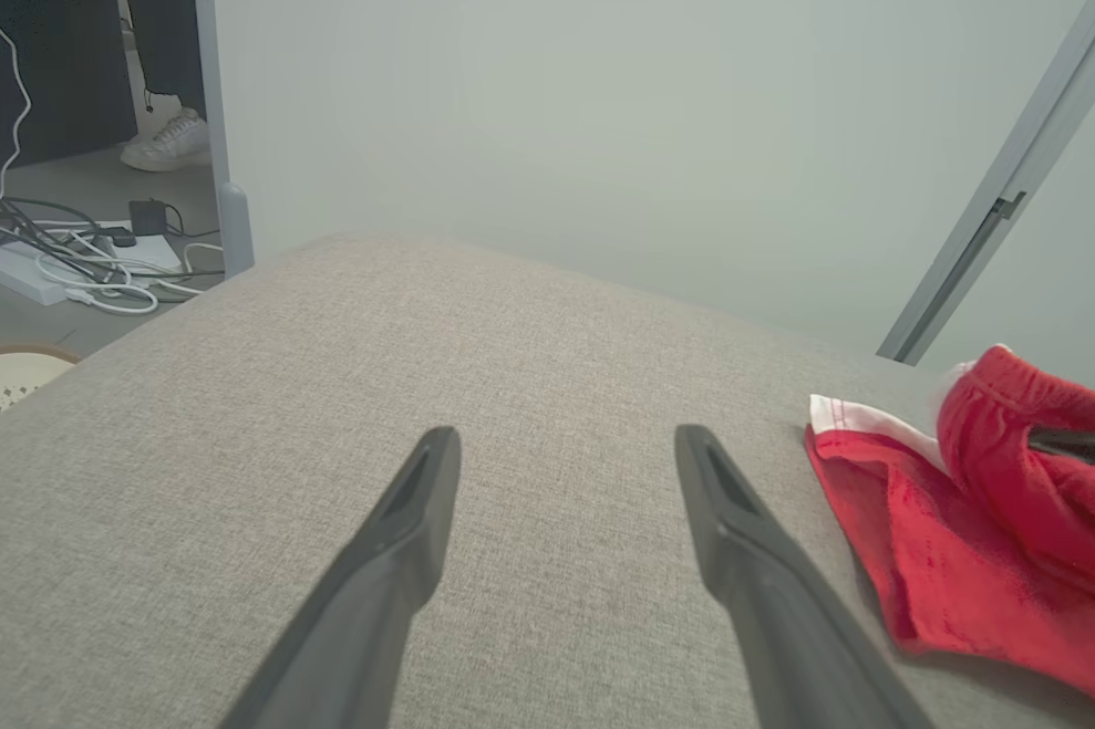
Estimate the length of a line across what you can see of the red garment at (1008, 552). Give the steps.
Real size ~ 11.1 cm
Edges: (974, 654), (1066, 382)
Size in the image = sqrt((1066 - 974)**2 + (654 - 382)**2) = 287 px
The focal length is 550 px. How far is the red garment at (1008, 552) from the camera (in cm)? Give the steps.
Depth = focal length * real size / size in the image = 550 * 11.1 / 287 = 21.3 cm
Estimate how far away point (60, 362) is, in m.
0.579
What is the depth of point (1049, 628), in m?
0.201
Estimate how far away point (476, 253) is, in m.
0.477
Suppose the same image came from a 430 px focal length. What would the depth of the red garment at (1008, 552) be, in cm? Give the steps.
Depth = focal length * real size / size in the image = 430 * 11.1 / 287 = 16.6 cm
